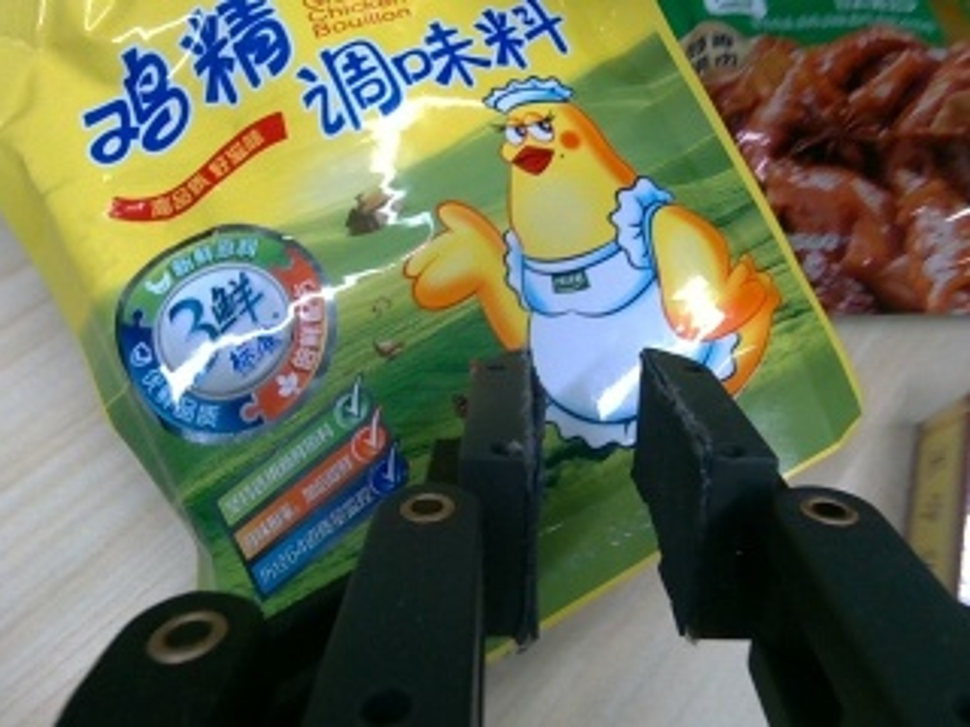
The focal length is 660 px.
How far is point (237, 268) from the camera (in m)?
0.124
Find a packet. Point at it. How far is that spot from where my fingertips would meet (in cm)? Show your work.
Where the fingertips would meet: at (586, 407), depth ≈ 11.4 cm
Packet: at (334, 195), depth ≈ 12.7 cm
Forward = object depth − fingertip depth = 12.7 − 11.4 = 1.3 cm
Right of the fingertips ≈ -4.7 cm
Down from the fingertips ≈ -4.0 cm
Distance = √(forward² + right² + down²) = √(1.3² + (-4.7)² + (-4.0)²) = 6.3 cm
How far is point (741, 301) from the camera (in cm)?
13.4
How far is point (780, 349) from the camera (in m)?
0.134
